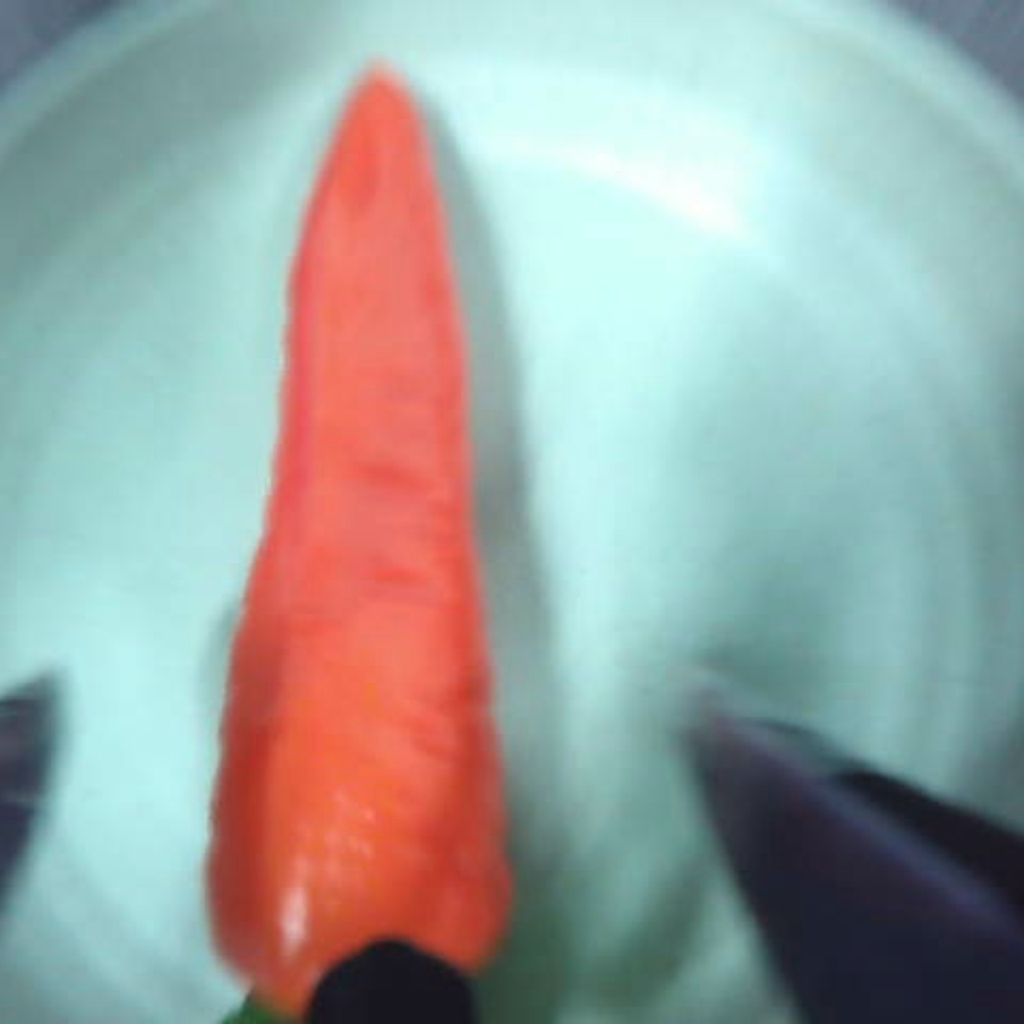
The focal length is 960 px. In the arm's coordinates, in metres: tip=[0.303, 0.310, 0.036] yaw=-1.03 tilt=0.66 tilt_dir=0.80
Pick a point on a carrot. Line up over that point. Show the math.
Carrot: pixel (359, 619)
Going straight down, the gripper lands at: (374, 694)
Offset right in the image: about 0.000 m
Offset up in the image: about 0.008 m
Image right, in the arm's axes = (cos(yaw), sin(yaw)) = (cos(-1.03), sin(-1.03)) = (0.515, -0.857)
Image up, in the arm's axes = (-sin(yaw), cos(yaw)) = (0.857, 0.515)
Move = offset right * image right + offset up * image up = 0.000 * (0.515, -0.857) + 0.008 * (0.857, 0.515) = (0.007, 0.004) m
Goal = tip + move = (0.303, 0.310) + (0.007, 0.004) = (0.310, 0.314) m
Distance to move = sqrt(0.007^2 + 0.004^2) = 0.008 m
Lined up already (within 0.02 m)? 0.008 < 0.02, so yes
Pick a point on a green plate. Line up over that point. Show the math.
Green plate: pixel (743, 427)
Going straight down, the gripper lands at: (374, 694)
Offset right in the image: about 0.055 m
Offset up in the image: about 0.041 m
Image right, in the arm's axes = (cos(yaw), sin(yaw)) = (cos(-1.03), sin(-1.03)) = (0.515, -0.857)
Image up, in the arm's axes = (-sin(yaw), cos(yaw)) = (0.857, 0.515)
Move = offset right * image right + offset up * image up = 0.055 * (0.515, -0.857) + 0.041 * (0.857, 0.515) = (0.063, -0.026) m
Goal = tip + move = (0.303, 0.310) + (0.063, -0.026) = (0.366, 0.284) m
Distance to move = sqrt(0.063^2 + (-0.026)^2) = 0.068 m
Lined up already (within 0.02 m)? 0.068 >= 0.02, so no
